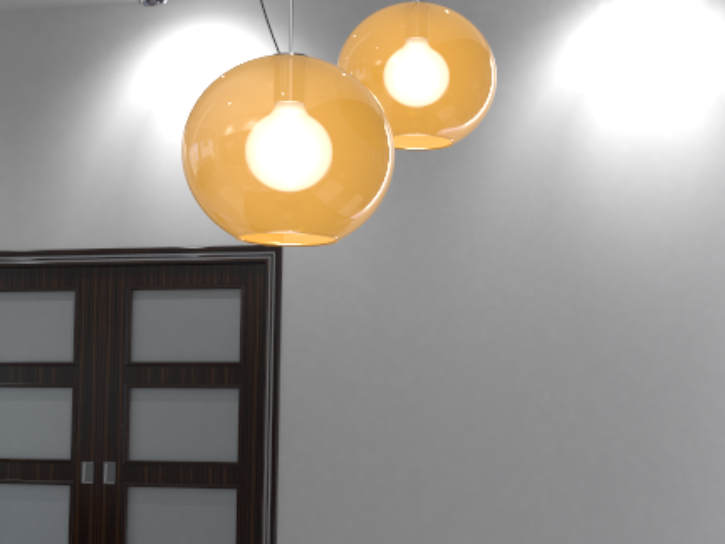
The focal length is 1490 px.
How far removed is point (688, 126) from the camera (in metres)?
6.20

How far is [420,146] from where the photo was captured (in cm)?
343

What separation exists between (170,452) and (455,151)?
187 cm

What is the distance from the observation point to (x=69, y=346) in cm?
697

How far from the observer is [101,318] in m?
6.92

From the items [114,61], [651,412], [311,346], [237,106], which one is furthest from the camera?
[114,61]

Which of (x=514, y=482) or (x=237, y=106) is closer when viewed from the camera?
(x=237, y=106)

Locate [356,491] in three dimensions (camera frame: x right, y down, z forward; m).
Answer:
(-0.03, 0.95, 6.45)

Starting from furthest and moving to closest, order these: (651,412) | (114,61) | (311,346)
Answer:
(114,61)
(311,346)
(651,412)

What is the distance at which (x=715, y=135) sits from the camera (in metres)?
6.16

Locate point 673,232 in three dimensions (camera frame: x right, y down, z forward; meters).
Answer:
(1.30, -0.16, 6.17)

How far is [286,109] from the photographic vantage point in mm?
2372

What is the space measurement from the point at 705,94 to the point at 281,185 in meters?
4.17

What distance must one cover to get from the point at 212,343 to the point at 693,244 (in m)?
2.19

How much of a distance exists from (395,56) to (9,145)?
4.31 metres

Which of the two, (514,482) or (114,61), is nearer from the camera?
(514,482)

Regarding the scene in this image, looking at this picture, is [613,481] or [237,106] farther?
[613,481]

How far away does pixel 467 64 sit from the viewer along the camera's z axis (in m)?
3.21

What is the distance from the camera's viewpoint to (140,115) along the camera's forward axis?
6955 mm

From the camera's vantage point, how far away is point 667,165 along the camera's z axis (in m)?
6.21

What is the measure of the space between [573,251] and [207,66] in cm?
190

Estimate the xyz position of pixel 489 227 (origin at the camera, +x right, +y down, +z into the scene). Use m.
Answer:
(0.55, -0.19, 6.40)

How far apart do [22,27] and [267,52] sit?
1.25 metres
